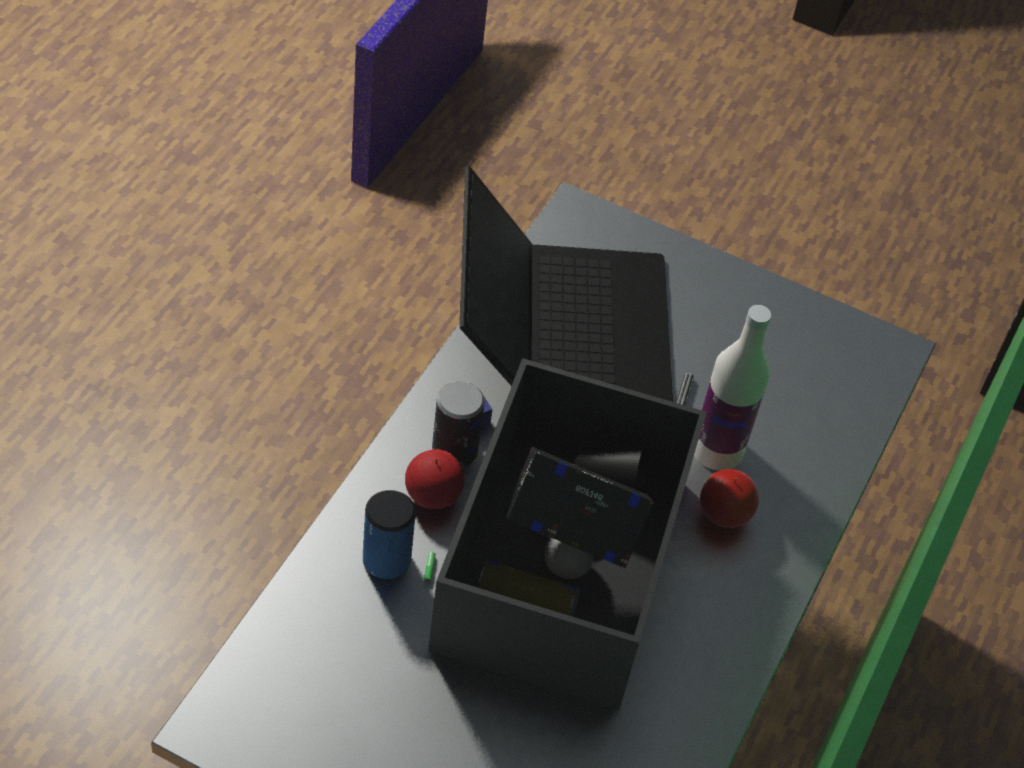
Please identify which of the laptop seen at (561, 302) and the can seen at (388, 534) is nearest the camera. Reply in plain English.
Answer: The nearer to the camera, of the laptop seen at (561, 302) and the can seen at (388, 534), is the can.
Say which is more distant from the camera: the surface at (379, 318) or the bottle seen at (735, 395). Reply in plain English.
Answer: Comparing the surface at (379, 318) with the bottle seen at (735, 395), the object at greater depth is the surface at (379, 318).
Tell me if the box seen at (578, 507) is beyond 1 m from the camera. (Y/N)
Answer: Y
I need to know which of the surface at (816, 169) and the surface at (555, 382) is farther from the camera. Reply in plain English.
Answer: Looking at the surface at (816, 169) and the surface at (555, 382), the one further back is the surface at (816, 169).
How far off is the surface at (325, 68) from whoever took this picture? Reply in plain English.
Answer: The surface at (325, 68) lies at roughly 4.03 m from the camera.
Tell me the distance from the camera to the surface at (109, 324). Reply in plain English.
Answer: The camera is separated from the surface at (109, 324) by 3.51 m.
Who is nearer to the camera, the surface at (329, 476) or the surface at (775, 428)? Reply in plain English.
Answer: Of the surface at (775, 428) and the surface at (329, 476), the one nearer the lens is the surface at (775, 428).
